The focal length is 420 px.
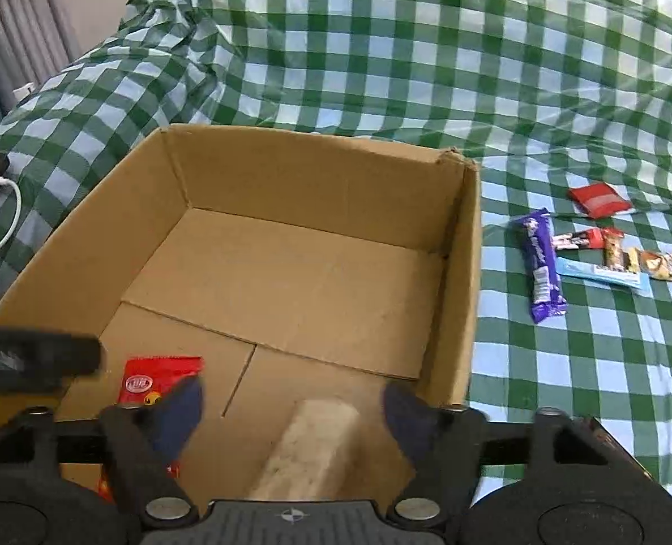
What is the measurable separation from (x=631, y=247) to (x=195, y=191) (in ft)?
1.560

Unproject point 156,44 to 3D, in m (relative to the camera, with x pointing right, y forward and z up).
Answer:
(-0.242, 0.492, 0.324)

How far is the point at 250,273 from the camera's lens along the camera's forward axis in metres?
0.362

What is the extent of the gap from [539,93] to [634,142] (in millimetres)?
165

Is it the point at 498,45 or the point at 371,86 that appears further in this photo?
the point at 371,86

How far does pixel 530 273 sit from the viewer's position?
1.269 ft

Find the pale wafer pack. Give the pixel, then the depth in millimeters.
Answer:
(315, 444), 230 millimeters

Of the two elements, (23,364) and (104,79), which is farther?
(104,79)

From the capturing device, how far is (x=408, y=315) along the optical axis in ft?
1.074

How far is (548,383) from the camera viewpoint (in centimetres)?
30.7

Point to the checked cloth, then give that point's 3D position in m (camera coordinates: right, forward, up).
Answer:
(412,49), at (0.110, 0.517, 0.305)

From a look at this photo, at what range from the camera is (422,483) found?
0.212 feet

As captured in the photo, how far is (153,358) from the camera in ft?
0.972

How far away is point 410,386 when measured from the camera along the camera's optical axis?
28.4 cm

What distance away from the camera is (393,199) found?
34.4 centimetres

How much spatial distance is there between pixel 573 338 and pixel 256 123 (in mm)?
487

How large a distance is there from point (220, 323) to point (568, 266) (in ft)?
1.114

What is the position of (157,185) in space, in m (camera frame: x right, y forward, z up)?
(-0.165, 0.365, 0.083)

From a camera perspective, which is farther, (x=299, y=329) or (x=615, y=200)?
(x=615, y=200)
